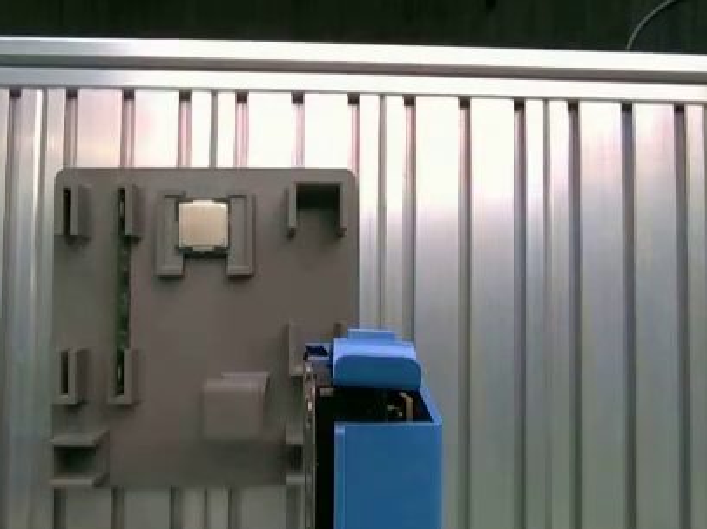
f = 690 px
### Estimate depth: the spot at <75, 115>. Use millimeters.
475 millimeters

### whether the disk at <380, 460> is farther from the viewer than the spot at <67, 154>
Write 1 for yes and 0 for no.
0

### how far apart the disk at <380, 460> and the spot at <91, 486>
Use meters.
0.353 meters

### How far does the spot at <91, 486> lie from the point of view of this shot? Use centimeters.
41.7 centimeters

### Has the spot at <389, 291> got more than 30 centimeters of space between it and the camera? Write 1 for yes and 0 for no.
1

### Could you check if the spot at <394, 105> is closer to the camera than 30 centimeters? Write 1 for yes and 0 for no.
0

